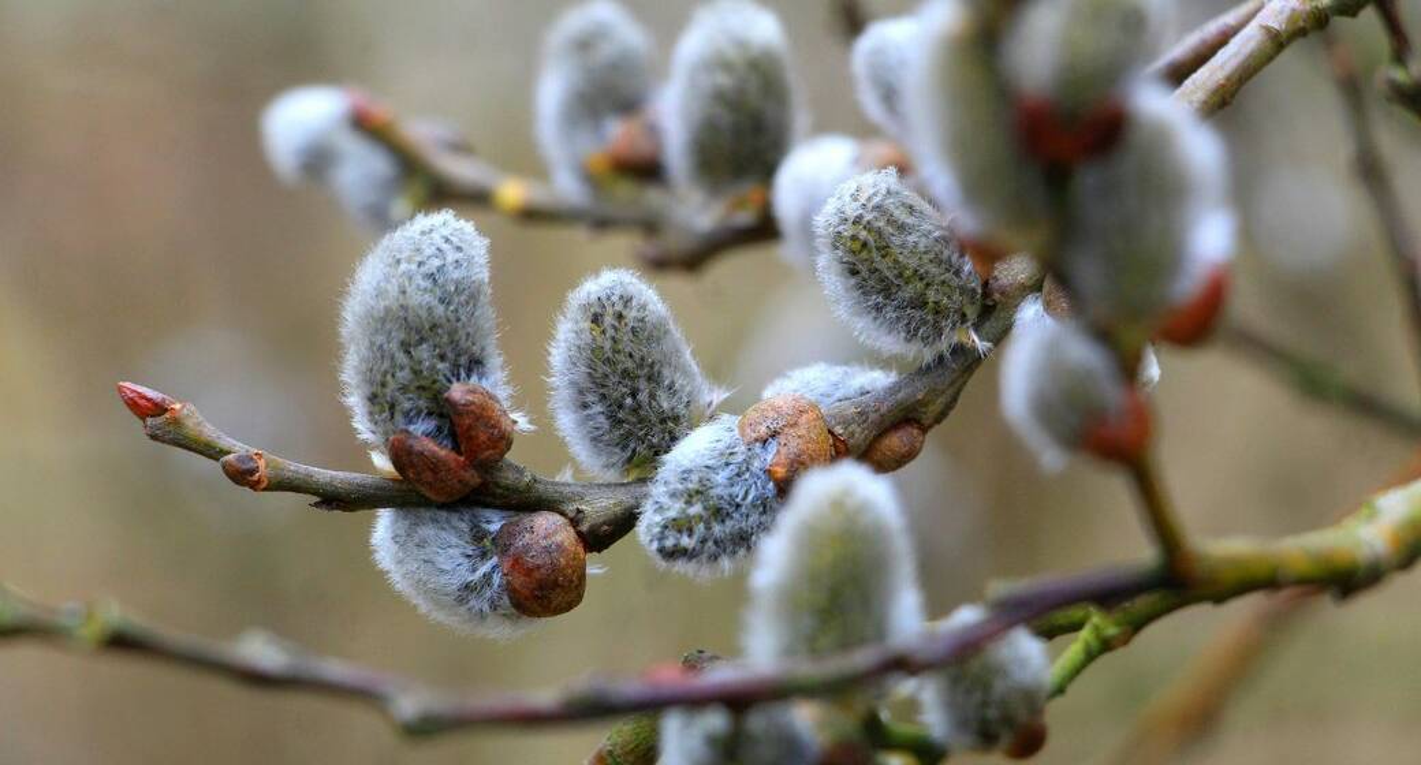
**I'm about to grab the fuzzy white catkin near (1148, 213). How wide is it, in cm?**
1.2

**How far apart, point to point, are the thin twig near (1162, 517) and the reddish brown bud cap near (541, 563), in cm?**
5.7

